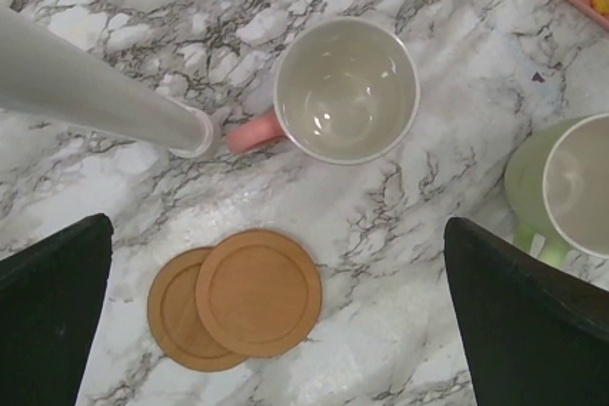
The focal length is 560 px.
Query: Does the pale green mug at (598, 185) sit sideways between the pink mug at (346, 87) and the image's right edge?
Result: yes
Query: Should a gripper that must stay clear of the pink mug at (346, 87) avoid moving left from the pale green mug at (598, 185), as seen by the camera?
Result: yes
